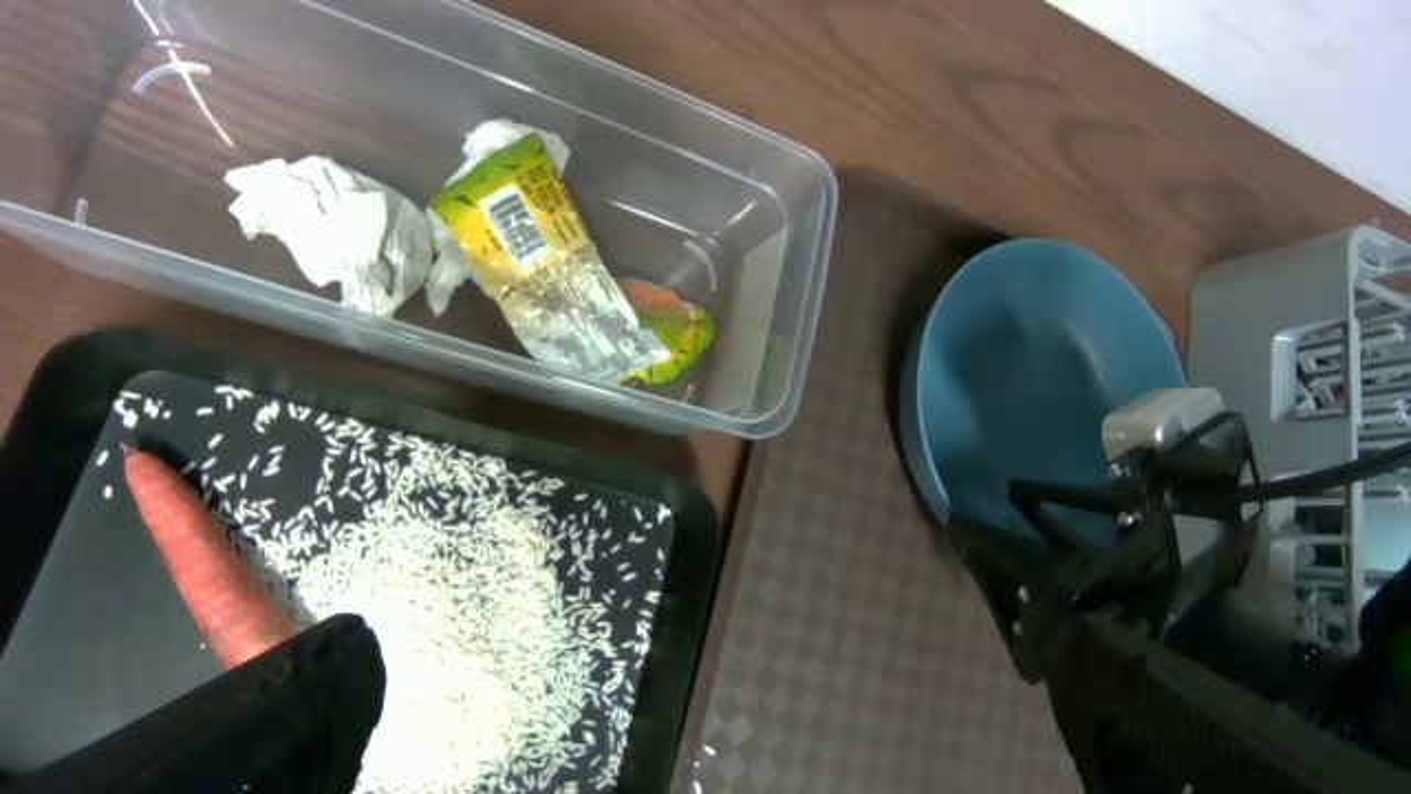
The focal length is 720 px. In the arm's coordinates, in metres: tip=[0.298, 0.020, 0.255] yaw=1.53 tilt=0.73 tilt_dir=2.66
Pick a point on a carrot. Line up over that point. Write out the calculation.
Carrot: at (243, 618)
Where the gripper would land: (509, 567)
Error right in the picture ≈ -0.103 m
Error up in the picture ≈ -0.018 m
Picture right, in the arm's axes = (cos(yaw), sin(yaw)) = (cos(1.53), sin(1.53)) = (0.041, 0.999)
Picture up, in the arm's axes = (-sin(yaw), cos(yaw)) = (-0.999, 0.041)
Move = error right · picture right + error up · picture up = -0.103 · (0.041, 0.999) + (-0.018) · (-0.999, 0.041) = (0.014, -0.104) m
Goal = tip + move = (0.298, 0.020) + (0.014, -0.104) = (0.312, -0.084) m
Length of the move = √(0.014² + (-0.104)²) = 0.105 m
Already lined up (within 0.02 m)? 0.105 ≥ 0.02, so no
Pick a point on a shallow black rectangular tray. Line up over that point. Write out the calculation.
Shallow black rectangular tray: at (100, 360)
Where the gripper would land: (509, 567)
Error right in the picture ≈ -0.171 m
Error up in the picture ≈ 0.084 m
Picture right, in the arm's axes = (cos(yaw), sin(yaw)) = (cos(1.53), sin(1.53)) = (0.041, 0.999)
Picture up, in the arm's axes = (-sin(yaw), cos(yaw)) = (-0.999, 0.041)
Move = error right · picture right + error up · picture up = -0.171 · (0.041, 0.999) + 0.084 · (-0.999, 0.041) = (-0.091, -0.167) m
Goal = tip + move = (0.298, 0.020) + (-0.091, -0.167) = (0.207, -0.147) m
Length of the move = √((-0.091)² + (-0.167)²) = 0.190 m
Already lined up (within 0.02 m)? 0.190 ≥ 0.02, so no
